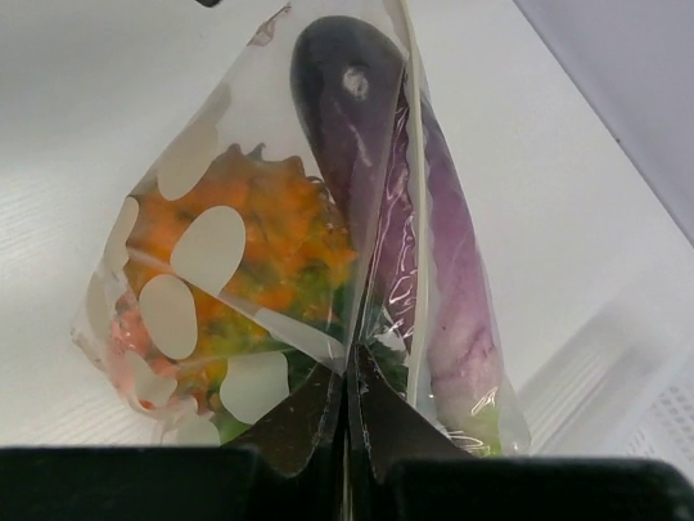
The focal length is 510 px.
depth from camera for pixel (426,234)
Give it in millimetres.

150 millimetres.

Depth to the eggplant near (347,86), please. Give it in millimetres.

157 millimetres.

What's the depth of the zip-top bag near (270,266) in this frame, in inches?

5.5 inches.

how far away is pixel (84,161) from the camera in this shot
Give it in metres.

0.390 metres.

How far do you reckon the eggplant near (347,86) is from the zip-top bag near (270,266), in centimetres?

6.2 centimetres.

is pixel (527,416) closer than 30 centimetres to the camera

No.

